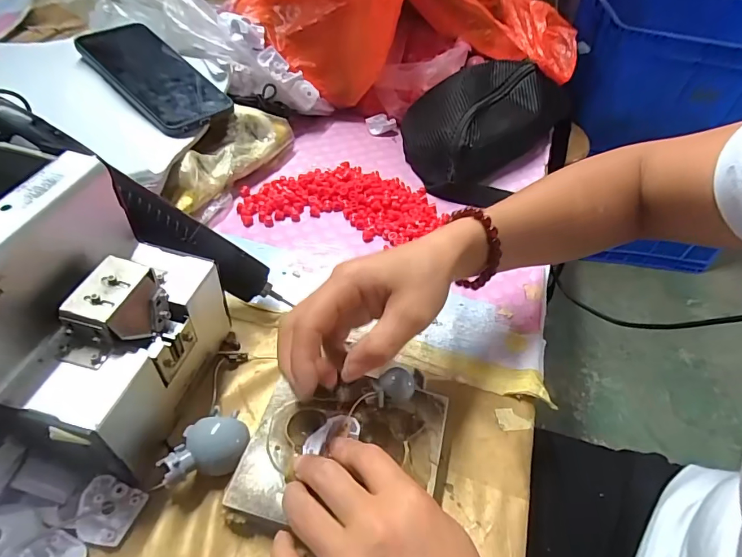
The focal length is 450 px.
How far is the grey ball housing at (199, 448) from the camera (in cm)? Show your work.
Edges: (156, 462), (248, 443)
True size parallel to the image plane ~ 5.8 cm
Apparent size = sqrt((248 - 156)**2 + (462 - 443)**2) = 94 px
Distance from the camera = focal length * true size / apparent size = 450 * 5.8 / 94 = 27.8 cm
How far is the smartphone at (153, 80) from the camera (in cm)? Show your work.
Edges: (95, 31), (205, 125)
True size parallel to the image plane ~ 15.1 cm
Apparent size = sqrt((205 - 95)**2 + (125 - 31)**2) = 145 px
Distance from the camera = focal length * true size / apparent size = 450 * 15.1 / 145 = 46.9 cm
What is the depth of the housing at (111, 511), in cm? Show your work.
Edges: (122, 482), (90, 544)
True size parallel to the image plane ~ 4.0 cm
Apparent size = sqrt((122 - 90)**2 + (544 - 482)**2) = 70 px
Distance from the camera = focal length * true size / apparent size = 450 * 4.0 / 70 = 25.7 cm
